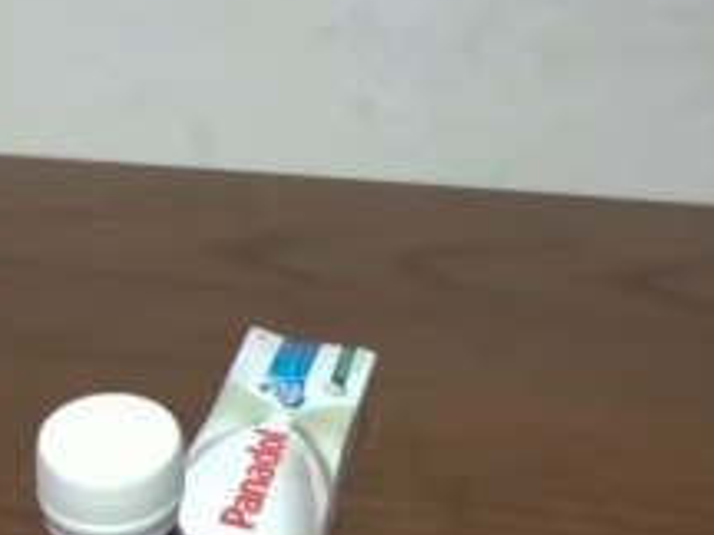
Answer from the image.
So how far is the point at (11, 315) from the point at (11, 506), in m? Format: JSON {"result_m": 0.129}
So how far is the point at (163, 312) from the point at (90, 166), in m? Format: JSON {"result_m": 0.169}
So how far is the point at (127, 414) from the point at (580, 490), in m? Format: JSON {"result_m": 0.220}
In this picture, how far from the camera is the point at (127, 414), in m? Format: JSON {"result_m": 0.224}
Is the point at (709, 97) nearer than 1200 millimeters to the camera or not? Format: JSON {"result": true}
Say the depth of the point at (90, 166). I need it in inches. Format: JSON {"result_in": 24.3}
